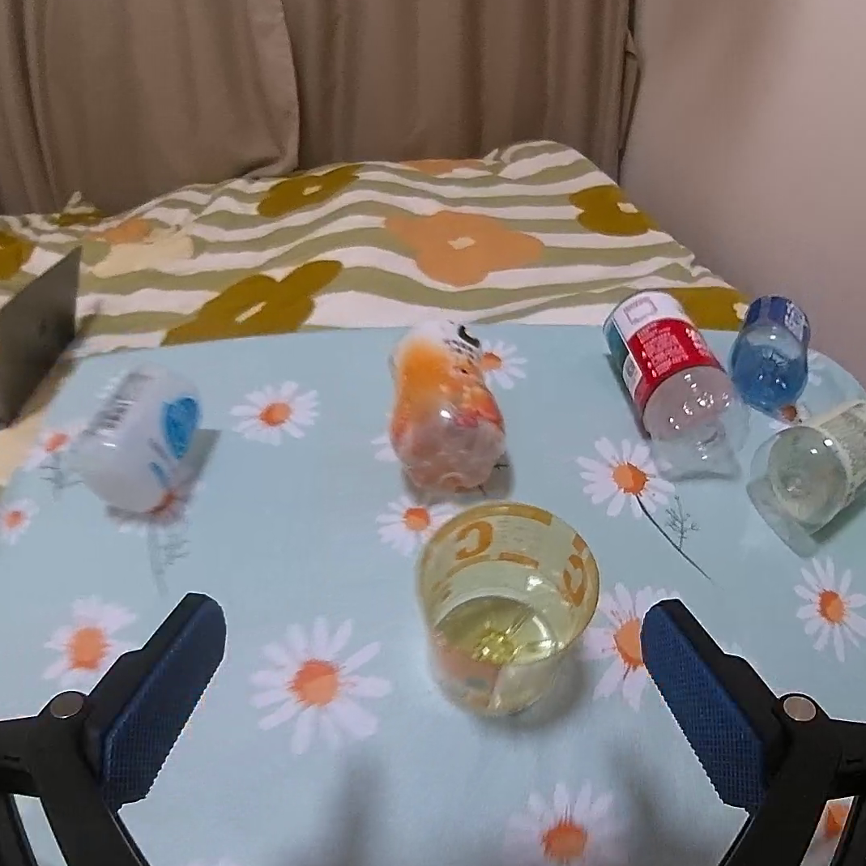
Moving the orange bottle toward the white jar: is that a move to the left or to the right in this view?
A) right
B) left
B) left
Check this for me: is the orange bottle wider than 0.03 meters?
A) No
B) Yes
B) Yes
